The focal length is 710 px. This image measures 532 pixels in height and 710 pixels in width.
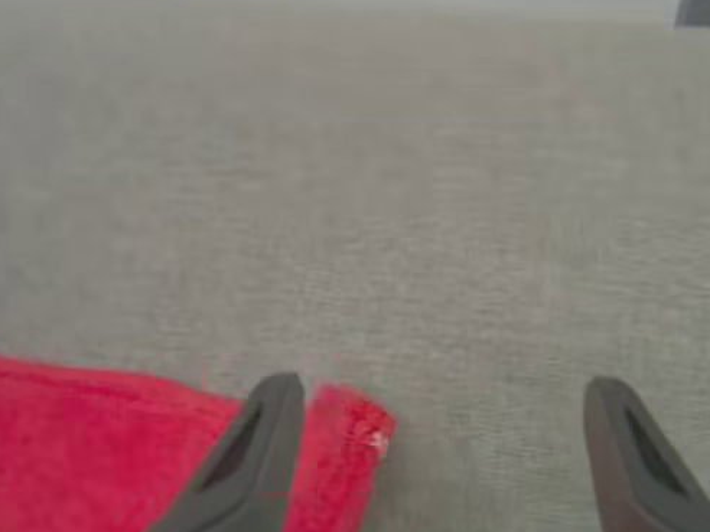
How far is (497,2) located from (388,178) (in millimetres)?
325

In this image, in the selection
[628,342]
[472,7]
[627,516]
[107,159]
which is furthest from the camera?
[472,7]

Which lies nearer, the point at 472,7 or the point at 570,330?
the point at 570,330

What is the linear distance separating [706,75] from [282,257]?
7.24 inches

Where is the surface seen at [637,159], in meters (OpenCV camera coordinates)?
(0.099, -0.037, 0.243)

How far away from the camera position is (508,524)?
0.171 m

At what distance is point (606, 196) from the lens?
233 millimetres

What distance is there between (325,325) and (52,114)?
0.489 ft

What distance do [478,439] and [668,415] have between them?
0.052m

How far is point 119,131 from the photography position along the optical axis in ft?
0.895

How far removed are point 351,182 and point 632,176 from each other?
97 mm

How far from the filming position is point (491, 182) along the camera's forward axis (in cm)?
24.1

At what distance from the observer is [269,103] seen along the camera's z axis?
27.8 centimetres

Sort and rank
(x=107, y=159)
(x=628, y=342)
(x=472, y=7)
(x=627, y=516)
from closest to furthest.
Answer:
1. (x=627, y=516)
2. (x=628, y=342)
3. (x=107, y=159)
4. (x=472, y=7)

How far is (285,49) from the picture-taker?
302 millimetres

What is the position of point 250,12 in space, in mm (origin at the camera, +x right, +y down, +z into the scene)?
(-45, -112, 324)

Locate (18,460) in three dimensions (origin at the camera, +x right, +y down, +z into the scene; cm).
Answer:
(-8.5, 5.0, 19.1)

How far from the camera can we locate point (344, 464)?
0.175 m

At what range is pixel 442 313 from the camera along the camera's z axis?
209 mm

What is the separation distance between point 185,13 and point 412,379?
0.216 metres

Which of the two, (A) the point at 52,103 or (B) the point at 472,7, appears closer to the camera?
(A) the point at 52,103

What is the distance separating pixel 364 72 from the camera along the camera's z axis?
0.942 ft

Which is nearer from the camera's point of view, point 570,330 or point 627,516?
point 627,516
